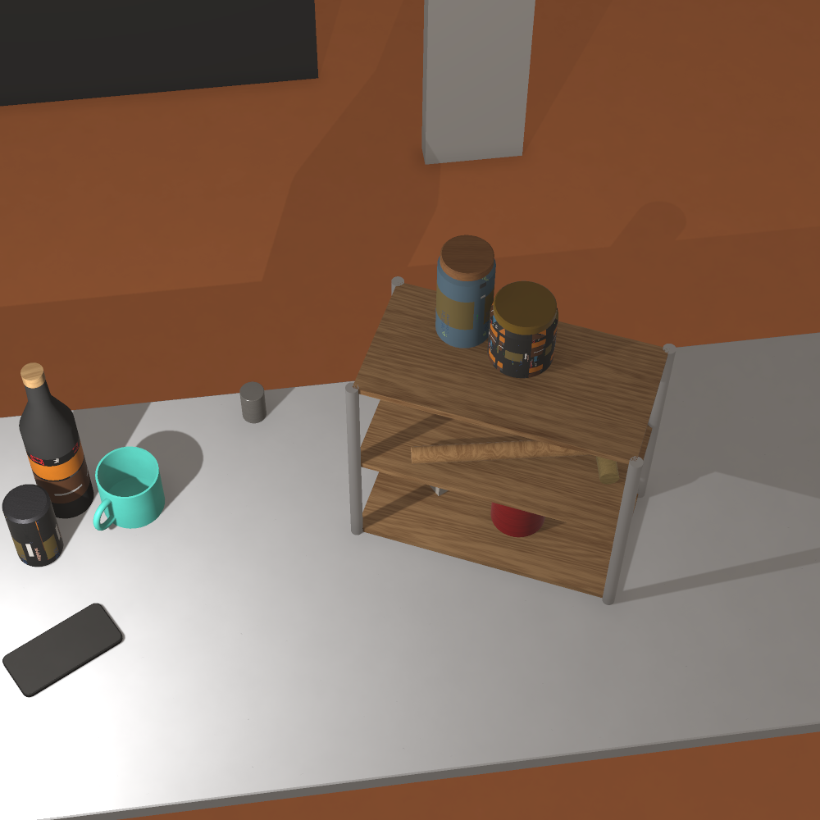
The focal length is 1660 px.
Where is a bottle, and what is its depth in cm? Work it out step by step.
Position in the image: (54, 447)
Edge pixels: (25, 448), (77, 432)
Apparent size = sqrt((77 - 25)^2 + (448 - 432)^2) = 54 px
Real size: about 7.3 cm
Distance from the camera = focal length * real size / apparent size = 1660 * 7.3 / 54 = 224.4 cm
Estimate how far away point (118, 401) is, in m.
3.644
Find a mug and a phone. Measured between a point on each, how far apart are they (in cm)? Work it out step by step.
Mug: at (129, 489), depth: about 244.8 cm
Phone: at (62, 649), depth: about 228.3 cm
Difference across the image: about 22.3 cm
Depth difference = 244.8 - 228.3 = 16.5 cm
Straight-line distance = sqrt(difference across the image^2 + depth difference^2) = sqrt(22.3^2 + 16.5^2) = 27.7 cm
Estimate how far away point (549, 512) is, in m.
2.224
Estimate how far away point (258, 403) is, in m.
2.489
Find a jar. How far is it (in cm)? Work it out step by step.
Position in the image: (465, 291)
Edge pixels: (436, 290), (493, 292)
Apparent size = sqrt((493 - 436)^2 + (292 - 290)^2) = 57 px
Real size: about 7.2 cm
Distance from the camera = focal length * real size / apparent size = 1660 * 7.2 / 57 = 209.7 cm
